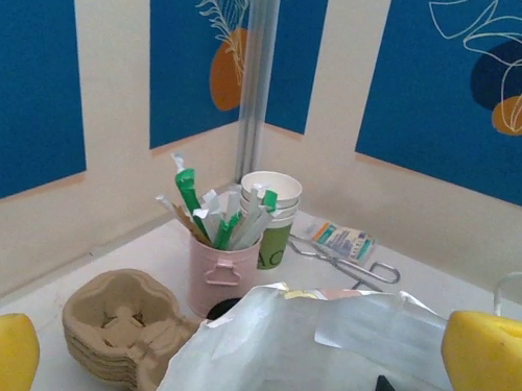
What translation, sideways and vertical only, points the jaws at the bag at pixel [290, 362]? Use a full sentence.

To line the gripper up with the bag at pixel [290, 362], it should move 33 millimetres to the right and 132 millimetres down.

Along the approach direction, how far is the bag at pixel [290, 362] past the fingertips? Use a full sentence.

Looking down the gripper's axis, the fingertips are behind the bag at pixel [290, 362] by 105 millimetres.

